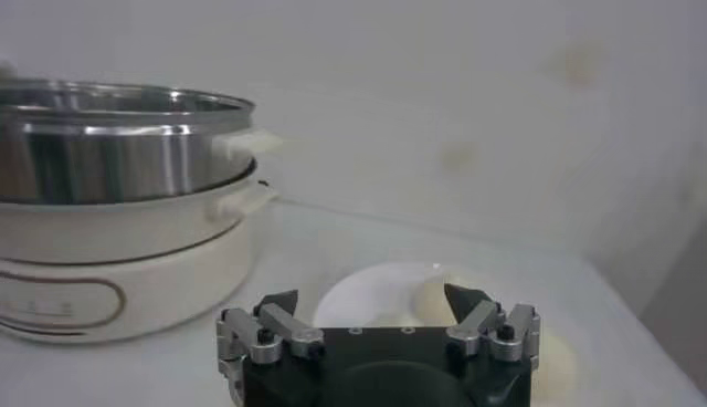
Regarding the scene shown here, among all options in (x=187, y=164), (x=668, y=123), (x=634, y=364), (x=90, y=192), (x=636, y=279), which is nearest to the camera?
(x=90, y=192)

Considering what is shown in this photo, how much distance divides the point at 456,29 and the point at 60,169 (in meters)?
0.56

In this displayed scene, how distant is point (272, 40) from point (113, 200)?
1.642 feet

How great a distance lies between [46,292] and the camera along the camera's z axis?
0.915ft

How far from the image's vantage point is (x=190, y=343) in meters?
0.35

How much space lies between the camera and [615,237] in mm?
617

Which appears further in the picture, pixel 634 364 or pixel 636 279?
pixel 636 279

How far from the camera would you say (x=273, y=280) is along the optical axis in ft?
1.57

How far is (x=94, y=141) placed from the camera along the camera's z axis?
26.7 centimetres

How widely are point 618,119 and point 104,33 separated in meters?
0.96

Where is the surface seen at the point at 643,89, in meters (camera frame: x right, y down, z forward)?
(0.433, -0.182, 0.542)

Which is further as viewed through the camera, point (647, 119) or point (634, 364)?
point (647, 119)

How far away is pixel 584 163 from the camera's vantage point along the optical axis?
592 mm

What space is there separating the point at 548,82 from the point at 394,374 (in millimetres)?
584

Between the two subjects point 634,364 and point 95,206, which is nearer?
point 95,206

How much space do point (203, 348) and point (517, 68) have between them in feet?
1.92

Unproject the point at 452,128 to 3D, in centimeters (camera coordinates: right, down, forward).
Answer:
(16.5, -14.0, 62.6)

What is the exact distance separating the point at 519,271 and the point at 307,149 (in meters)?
0.43

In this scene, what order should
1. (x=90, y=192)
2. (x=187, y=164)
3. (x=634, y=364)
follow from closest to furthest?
(x=90, y=192), (x=187, y=164), (x=634, y=364)

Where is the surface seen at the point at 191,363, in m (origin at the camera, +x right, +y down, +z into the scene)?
(-0.152, 0.141, 0.333)

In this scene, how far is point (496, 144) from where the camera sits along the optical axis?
2.021 feet

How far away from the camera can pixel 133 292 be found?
0.995 feet

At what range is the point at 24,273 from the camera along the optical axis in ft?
0.92
